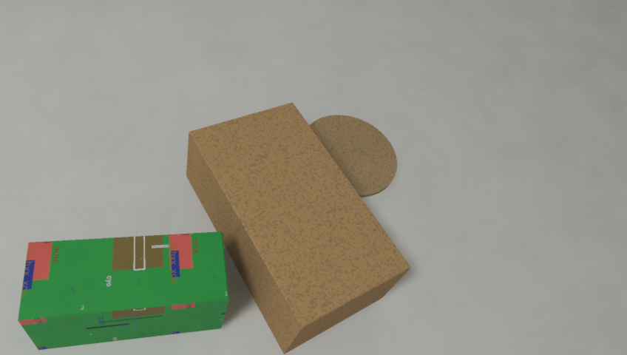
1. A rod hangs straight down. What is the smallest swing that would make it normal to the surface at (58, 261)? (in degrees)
0 deg.
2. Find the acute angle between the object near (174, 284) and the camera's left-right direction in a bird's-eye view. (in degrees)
11 deg.
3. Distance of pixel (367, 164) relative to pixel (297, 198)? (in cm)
12.1 cm.
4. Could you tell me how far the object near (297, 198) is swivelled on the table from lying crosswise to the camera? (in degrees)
58 deg.
